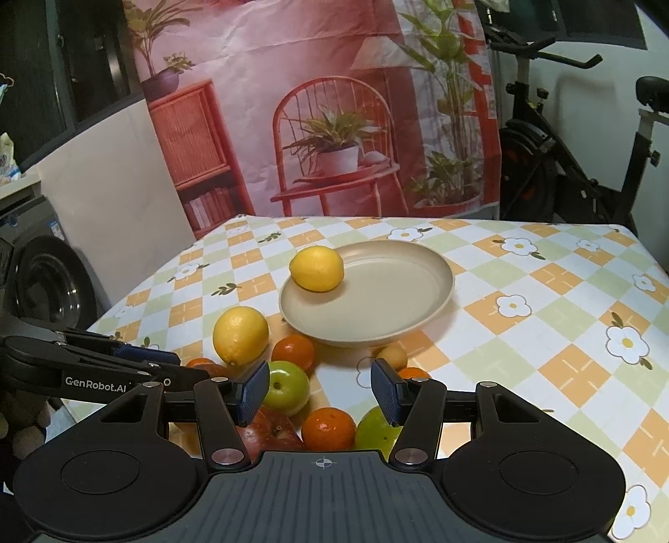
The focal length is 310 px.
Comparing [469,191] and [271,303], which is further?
[469,191]

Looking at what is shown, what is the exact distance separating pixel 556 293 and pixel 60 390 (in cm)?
43.3

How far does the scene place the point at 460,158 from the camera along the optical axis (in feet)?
3.454

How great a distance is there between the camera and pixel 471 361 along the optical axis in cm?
24.6

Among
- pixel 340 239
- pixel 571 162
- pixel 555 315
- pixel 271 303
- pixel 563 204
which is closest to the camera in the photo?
pixel 555 315

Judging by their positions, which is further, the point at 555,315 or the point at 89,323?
the point at 89,323

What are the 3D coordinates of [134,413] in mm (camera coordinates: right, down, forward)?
(-55, 36, 75)

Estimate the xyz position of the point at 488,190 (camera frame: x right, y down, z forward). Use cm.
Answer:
(72.3, -43.7, 115.0)

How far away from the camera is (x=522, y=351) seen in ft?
0.775

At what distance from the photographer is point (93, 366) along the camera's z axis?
0.123 meters

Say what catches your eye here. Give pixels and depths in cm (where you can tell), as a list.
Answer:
- green apple [287, 391]: 22.7 cm
- printed backdrop [335, 125]: 90.1 cm
- beige plate [376, 301]: 34.5 cm
- washing machine [50, 284]

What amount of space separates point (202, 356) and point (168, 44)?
0.914 m

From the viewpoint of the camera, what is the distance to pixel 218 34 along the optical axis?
0.653m

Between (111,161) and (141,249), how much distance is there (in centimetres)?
42.1

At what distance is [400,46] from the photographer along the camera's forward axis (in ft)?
2.593

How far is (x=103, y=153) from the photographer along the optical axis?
0.958 meters

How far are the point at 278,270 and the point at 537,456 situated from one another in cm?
43.8

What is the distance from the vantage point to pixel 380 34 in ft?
2.487
